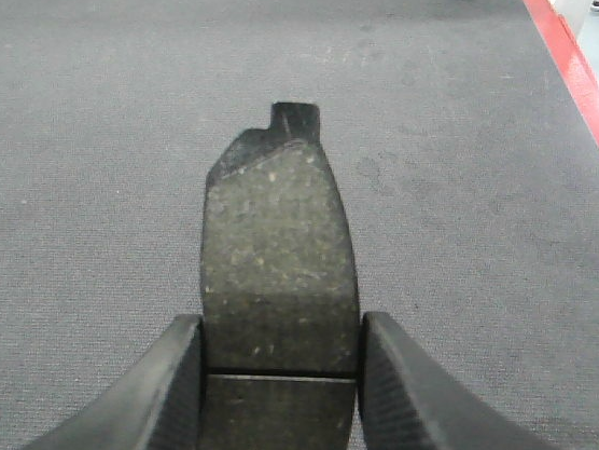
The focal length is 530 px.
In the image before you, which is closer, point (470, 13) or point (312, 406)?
point (312, 406)

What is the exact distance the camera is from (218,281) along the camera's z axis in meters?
0.12

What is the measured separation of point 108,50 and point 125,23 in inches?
2.19

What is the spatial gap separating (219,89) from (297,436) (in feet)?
1.46

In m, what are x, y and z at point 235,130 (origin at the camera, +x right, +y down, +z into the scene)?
(-0.058, -0.086, 0.481)

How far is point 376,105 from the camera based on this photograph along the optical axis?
507 millimetres

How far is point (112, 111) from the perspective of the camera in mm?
494

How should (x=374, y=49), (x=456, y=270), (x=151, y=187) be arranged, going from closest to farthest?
(x=456, y=270) → (x=151, y=187) → (x=374, y=49)

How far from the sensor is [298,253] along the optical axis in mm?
118

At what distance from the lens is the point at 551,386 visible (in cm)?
32.9

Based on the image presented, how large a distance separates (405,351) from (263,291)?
3.3cm

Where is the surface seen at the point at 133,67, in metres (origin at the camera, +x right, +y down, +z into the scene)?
(-0.170, -0.161, 0.542)

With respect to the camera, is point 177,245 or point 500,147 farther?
point 500,147

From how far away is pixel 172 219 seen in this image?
0.41 metres

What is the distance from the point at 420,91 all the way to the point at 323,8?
18.4 centimetres

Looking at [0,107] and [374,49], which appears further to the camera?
[374,49]

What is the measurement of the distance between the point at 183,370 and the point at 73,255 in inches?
12.73

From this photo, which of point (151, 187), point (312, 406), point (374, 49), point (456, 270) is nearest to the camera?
point (312, 406)

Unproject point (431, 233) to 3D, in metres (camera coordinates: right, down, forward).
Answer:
(0.099, 0.006, 0.405)

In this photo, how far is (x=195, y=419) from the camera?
0.11 m

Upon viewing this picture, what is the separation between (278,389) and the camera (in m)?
0.12

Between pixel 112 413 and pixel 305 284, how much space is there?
0.05 m

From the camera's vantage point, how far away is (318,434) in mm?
122
